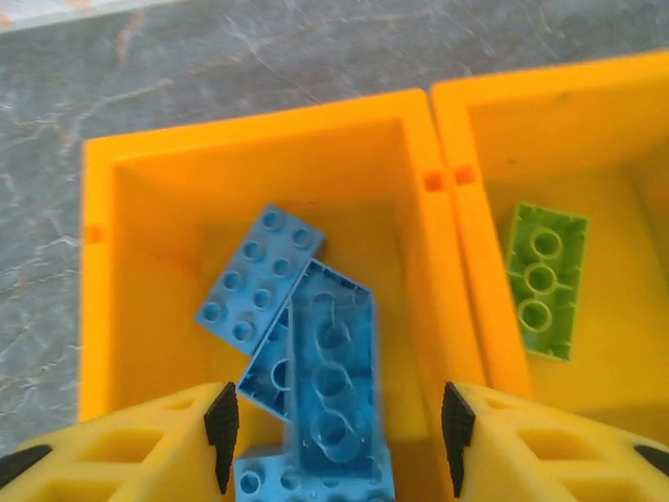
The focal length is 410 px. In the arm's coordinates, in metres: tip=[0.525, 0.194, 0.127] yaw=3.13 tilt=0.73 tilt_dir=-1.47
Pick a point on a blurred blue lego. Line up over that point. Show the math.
Blurred blue lego: at (335, 366)
Where the gripper would land: (356, 386)
Offset right in the image ≈ -0.008 m
Offset up in the image ≈ 0.007 m
Image right, in the arm's axes = (cos(yaw), sin(yaw)) = (cos(3.13), sin(3.13)) = (-1.000, 0.012)
Image up, in the arm's axes = (-sin(yaw), cos(yaw)) = (-0.012, -1.000)
Move = offset right × image right + offset up × image up = -0.008 × (-1.000, 0.012) + 0.007 × (-0.012, -1.000) = (0.008, -0.007) m
Goal = tip + move = (0.525, 0.194) + (0.008, -0.007) = (0.533, 0.187) m
Length of the move = √(0.008² + (-0.007)²) = 0.011 m
Already lined up (within 0.02 m)? 0.011 < 0.02, so yes
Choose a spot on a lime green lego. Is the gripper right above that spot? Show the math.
Lime green lego: at (544, 277)
Where the gripper would land: (356, 386)
Offset right in the image ≈ 0.080 m
Offset up in the image ≈ 0.043 m
Image right, in the arm's axes = (cos(yaw), sin(yaw)) = (cos(3.13), sin(3.13)) = (-1.000, 0.012)
Image up, in the arm's axes = (-sin(yaw), cos(yaw)) = (-0.012, -1.000)
Move = offset right × image right + offset up × image up = 0.080 × (-1.000, 0.012) + 0.043 × (-0.012, -1.000) = (-0.081, -0.042) m
Goal = tip + move = (0.525, 0.194) + (-0.081, -0.042) = (0.444, 0.152) m
Length of the move = √((-0.081)² + (-0.042)²) = 0.091 m
Lined up (within 0.02 m)? 0.091 ≥ 0.02, so no
